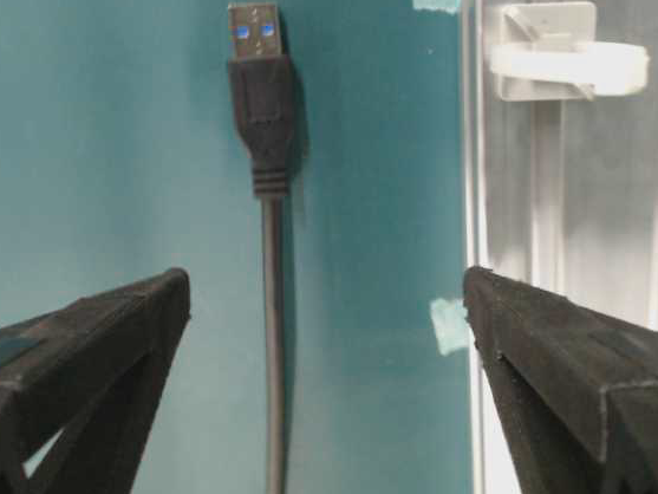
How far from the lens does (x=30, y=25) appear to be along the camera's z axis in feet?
0.624

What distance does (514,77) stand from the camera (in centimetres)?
16.4

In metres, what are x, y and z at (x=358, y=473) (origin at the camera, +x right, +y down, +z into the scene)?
(0.009, 0.069, 0.232)

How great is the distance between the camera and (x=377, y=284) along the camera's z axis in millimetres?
212

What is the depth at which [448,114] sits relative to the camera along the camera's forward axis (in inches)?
7.76

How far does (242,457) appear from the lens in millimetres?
230

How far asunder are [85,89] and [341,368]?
10.2 cm

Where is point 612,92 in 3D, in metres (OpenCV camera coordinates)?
(0.061, -0.033, 0.165)

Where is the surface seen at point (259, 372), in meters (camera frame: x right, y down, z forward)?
(-0.020, 0.036, 0.221)

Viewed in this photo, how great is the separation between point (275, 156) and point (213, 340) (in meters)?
0.058

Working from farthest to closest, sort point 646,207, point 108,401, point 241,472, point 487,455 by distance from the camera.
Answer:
point 241,472 > point 487,455 > point 646,207 > point 108,401

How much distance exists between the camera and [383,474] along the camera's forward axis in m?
0.232

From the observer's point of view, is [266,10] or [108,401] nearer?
[108,401]

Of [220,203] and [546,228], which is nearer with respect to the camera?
[546,228]

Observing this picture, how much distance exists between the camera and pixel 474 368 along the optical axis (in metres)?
0.217

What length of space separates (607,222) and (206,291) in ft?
0.348

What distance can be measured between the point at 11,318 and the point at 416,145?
0.122m

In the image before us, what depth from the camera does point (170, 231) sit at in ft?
0.679

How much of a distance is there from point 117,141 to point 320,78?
0.180 feet

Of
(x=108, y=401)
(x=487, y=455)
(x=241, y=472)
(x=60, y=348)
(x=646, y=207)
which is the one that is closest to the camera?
(x=60, y=348)

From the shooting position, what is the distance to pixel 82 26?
190 millimetres

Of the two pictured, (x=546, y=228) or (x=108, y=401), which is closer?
(x=108, y=401)

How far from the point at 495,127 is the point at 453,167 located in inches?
1.19
